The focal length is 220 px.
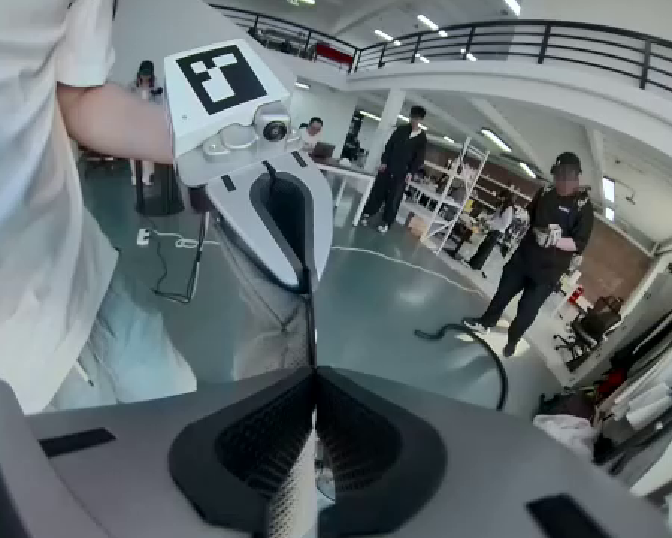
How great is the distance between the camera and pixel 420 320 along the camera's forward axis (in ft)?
6.369

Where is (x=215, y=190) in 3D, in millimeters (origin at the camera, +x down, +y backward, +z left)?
(-56, -143, 86)

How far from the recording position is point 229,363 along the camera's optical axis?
45.16 inches

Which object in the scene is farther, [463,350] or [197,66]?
[463,350]

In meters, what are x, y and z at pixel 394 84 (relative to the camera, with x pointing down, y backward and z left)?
(-3.635, -3.632, -1.250)

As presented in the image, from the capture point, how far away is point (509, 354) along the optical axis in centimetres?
190.9

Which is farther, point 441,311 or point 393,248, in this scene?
point 393,248

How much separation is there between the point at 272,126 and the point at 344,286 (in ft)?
6.143

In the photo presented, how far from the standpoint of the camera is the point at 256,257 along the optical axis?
5.86 inches

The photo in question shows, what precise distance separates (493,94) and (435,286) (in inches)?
103.94

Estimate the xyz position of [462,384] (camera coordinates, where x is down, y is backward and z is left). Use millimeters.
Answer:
(858, -1482, -937)

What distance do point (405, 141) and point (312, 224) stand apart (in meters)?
2.970

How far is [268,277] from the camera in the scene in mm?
153

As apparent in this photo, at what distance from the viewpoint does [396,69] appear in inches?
135.34

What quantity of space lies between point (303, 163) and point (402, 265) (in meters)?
2.646

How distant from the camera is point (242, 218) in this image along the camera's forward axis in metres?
0.146

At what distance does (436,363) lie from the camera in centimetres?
158.9

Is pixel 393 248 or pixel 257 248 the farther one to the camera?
pixel 393 248

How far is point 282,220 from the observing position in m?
0.190

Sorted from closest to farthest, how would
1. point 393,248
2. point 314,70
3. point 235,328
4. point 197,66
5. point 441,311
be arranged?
point 197,66
point 235,328
point 441,311
point 393,248
point 314,70

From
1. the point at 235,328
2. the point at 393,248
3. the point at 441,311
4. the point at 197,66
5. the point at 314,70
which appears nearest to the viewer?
the point at 197,66

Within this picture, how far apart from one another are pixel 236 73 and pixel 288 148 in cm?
7.2

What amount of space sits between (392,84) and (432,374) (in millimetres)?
4992
